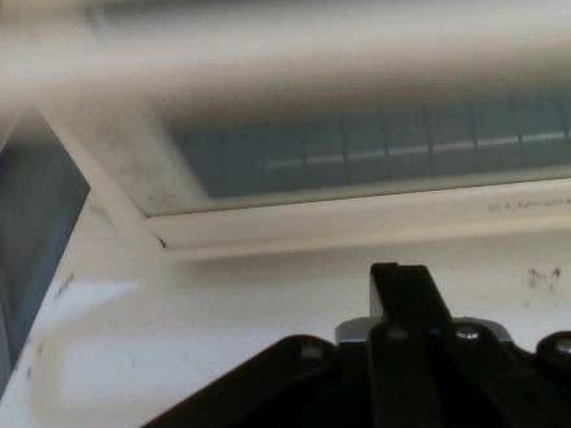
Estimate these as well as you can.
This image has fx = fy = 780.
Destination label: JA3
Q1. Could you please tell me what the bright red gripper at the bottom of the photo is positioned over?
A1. The gripper is actually black rather than red, and it is over a white surface.

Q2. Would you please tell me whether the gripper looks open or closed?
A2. The gripper appears to be closed.

Q3. Estimate how far from the lens point (x=452, y=275) is. Use inches. Digits only.
A3. 17.6

Q4. Distance of the spot at (x=234, y=304) relative to point (x=134, y=409) (inches)? Digits only.
A4. 3.2

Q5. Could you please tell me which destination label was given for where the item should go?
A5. The destination label given is JA3.

Q6. Estimate how far from the lens the spot at (x=234, y=304) is. Use inches. Digits only.
A6. 18.2

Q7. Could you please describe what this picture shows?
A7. A black gripper is seen over a scuffed white surface, facing a cream-coloured frame around a grey panel with a row of pale marks, while a blurry pale bar crosses the top of the view.

